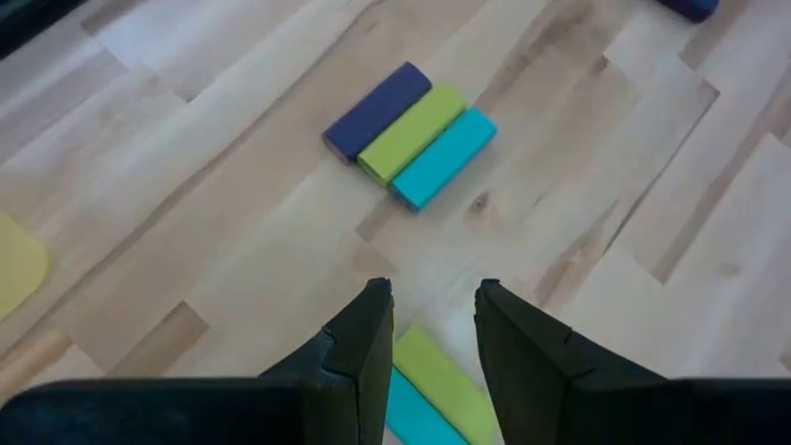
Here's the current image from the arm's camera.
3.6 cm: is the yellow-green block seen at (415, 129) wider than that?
no
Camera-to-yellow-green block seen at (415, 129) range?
25 cm
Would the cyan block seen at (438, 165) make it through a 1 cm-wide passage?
no
